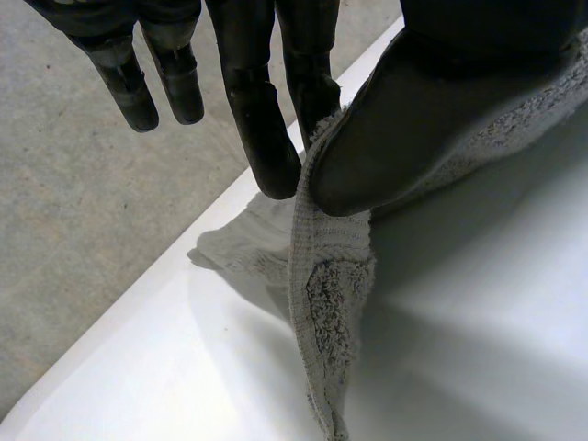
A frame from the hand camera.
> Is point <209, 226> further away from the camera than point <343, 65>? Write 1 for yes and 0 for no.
0
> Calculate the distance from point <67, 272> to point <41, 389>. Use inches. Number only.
6.5
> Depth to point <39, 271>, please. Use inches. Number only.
21.3
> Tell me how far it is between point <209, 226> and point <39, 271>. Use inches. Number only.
10.3
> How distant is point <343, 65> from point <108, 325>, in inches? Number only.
26.3
